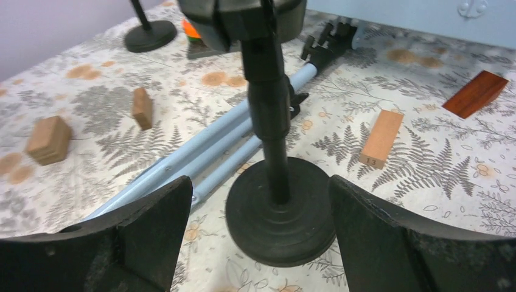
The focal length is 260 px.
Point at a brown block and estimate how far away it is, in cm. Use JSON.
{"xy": [484, 87], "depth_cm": 30.1}
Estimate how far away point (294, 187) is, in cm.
24.8
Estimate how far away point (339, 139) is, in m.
0.302
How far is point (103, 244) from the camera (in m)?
0.067
